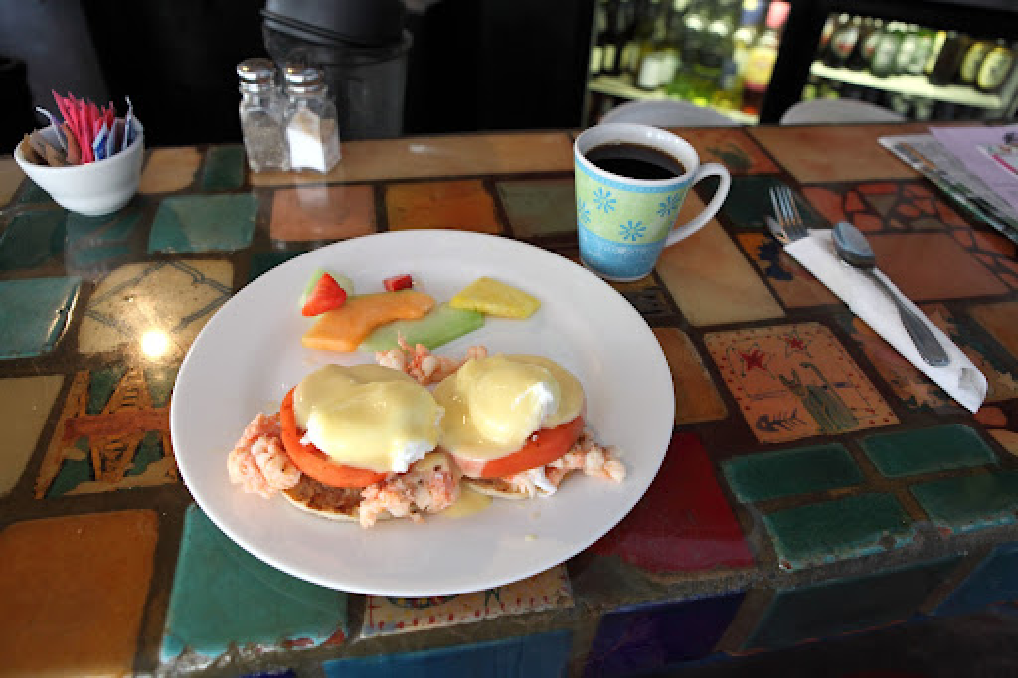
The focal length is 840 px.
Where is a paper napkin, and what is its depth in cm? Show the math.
Location: (887, 317)
Edge pixels: (794, 241), (983, 398)
Size in the image = √((983 − 794)² + (398 − 241)²) = 246 px
Physical size ≈ 17.2 cm
Distance from the camera = focal length × physical size / size in the image = 840 × 17.2 / 246 = 58.7 cm
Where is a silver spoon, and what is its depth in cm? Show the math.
Location: (867, 265)
Edge pixels: (836, 223), (943, 364)
Size in the image = √((943 − 836)² + (364 − 223)²) = 177 px
Physical size ≈ 13.1 cm
Distance from the camera = focal length × physical size / size in the image = 840 × 13.1 / 177 = 62.2 cm
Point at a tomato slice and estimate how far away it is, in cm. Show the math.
Location: (531, 452)
Edge pixels: (468, 474), (581, 430)
Size in the image = √((581 − 468)² + (474 − 430)²) = 121 px
Physical size ≈ 6.3 cm
Distance from the camera = focal length × physical size / size in the image = 840 × 6.3 / 121 = 43.7 cm
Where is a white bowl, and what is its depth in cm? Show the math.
Location: (90, 177)
Edge pixels: (32, 179), (140, 175)
Size in the image = √((140 − 32)² + (179 − 175)²) = 108 px
Physical size ≈ 7.9 cm
Distance from the camera = focal length × physical size / size in the image = 840 × 7.9 / 108 = 61.4 cm
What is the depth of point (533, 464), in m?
0.44
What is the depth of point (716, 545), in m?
0.45
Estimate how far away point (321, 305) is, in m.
0.53
